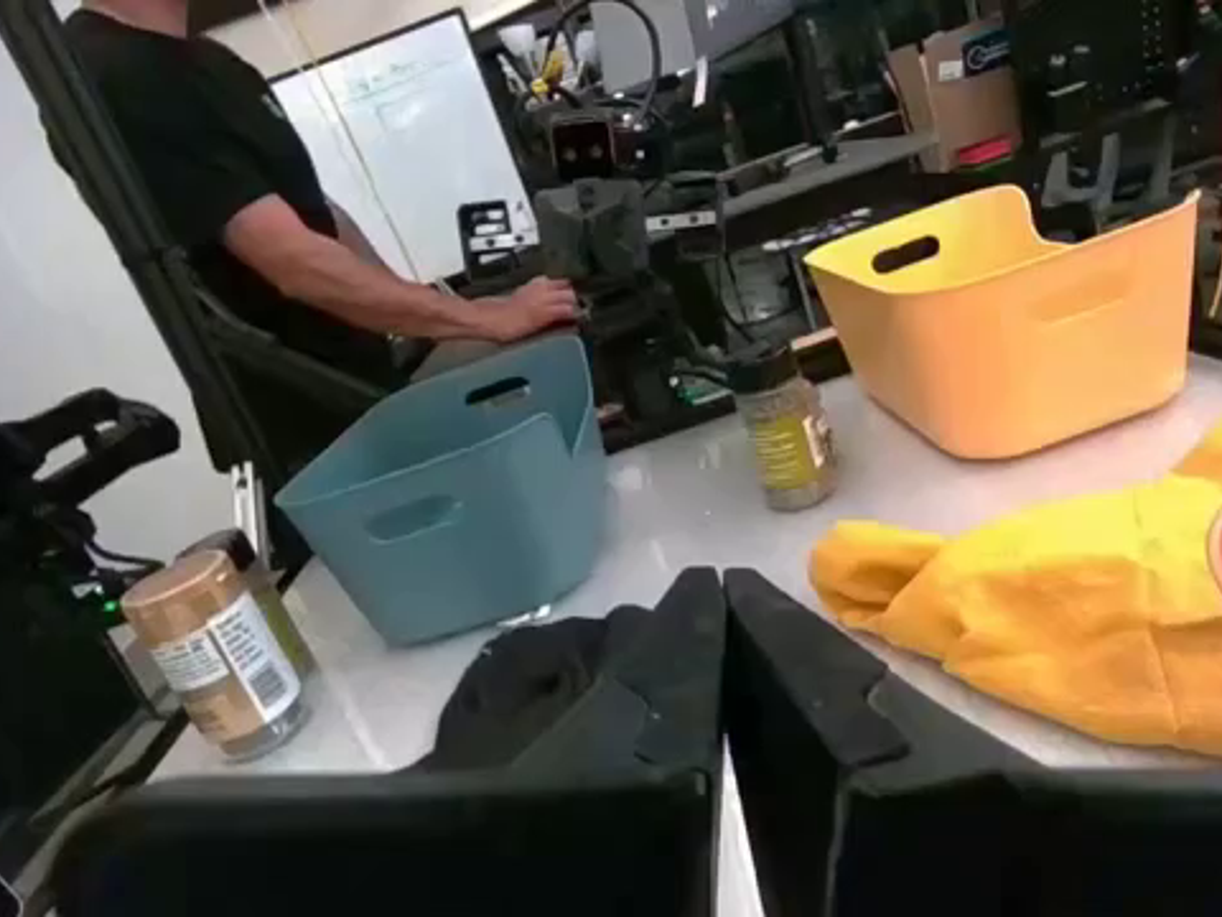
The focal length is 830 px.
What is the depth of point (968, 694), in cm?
33.0
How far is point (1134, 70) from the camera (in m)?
2.213
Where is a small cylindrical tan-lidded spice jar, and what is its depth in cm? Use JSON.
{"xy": [194, 615], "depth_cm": 45.6}
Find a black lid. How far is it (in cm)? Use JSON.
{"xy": [767, 365], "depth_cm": 51.8}
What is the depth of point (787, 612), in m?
0.090
